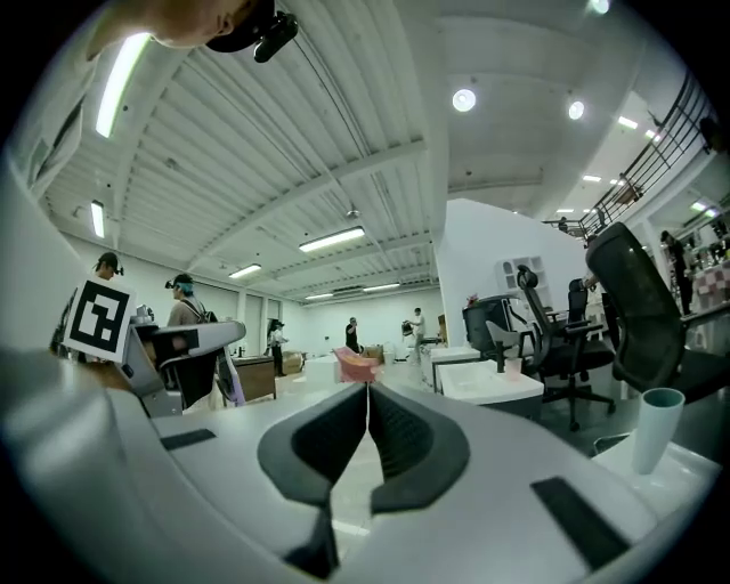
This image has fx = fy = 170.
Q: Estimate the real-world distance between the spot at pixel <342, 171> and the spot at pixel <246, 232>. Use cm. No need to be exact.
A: 182 centimetres
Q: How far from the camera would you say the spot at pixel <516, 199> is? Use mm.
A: 5538 millimetres
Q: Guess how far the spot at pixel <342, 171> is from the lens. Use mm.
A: 1670 millimetres
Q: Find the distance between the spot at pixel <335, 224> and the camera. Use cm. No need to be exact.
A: 276 centimetres
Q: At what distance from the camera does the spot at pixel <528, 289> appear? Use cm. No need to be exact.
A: 103 centimetres
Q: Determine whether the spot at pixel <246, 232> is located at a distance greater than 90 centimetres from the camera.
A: Yes
